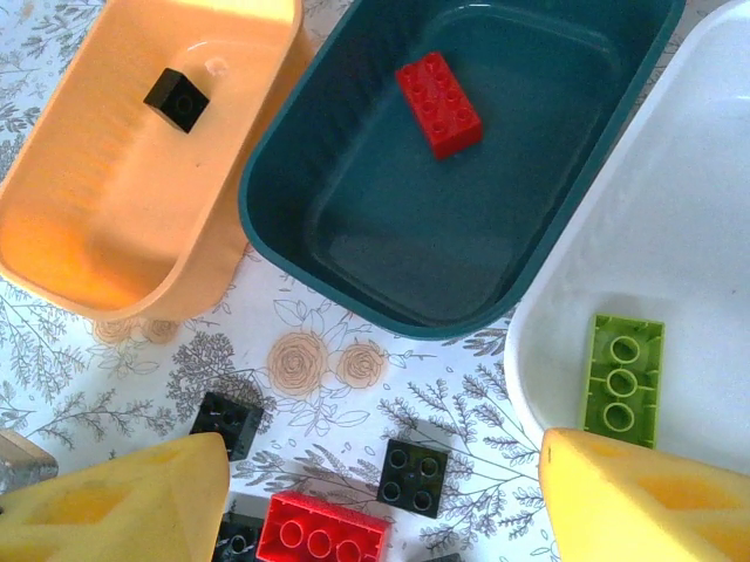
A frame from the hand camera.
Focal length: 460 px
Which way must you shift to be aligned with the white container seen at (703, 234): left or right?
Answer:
right
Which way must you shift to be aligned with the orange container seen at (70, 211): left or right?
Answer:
left
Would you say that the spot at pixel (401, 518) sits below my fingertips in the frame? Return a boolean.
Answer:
true
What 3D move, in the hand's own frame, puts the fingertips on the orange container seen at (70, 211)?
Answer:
left: 0.226 metres / down: 0.023 metres / forward: 0.257 metres
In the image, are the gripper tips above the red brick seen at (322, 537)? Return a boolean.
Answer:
true
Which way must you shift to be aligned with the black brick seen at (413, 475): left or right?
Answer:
right
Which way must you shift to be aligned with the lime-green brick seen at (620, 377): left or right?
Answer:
right
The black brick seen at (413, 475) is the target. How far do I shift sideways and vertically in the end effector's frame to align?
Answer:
right: 0.017 metres / down: 0.115 metres
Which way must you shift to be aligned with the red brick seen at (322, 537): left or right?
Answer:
left
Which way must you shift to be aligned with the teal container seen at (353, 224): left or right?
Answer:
left
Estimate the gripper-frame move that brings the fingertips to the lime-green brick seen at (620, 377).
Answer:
right: 0.117 metres / down: 0.063 metres / forward: 0.109 metres
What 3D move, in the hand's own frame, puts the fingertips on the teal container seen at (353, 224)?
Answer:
left: 0.016 metres / down: 0.020 metres / forward: 0.214 metres
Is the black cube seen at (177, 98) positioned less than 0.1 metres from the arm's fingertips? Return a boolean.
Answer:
false
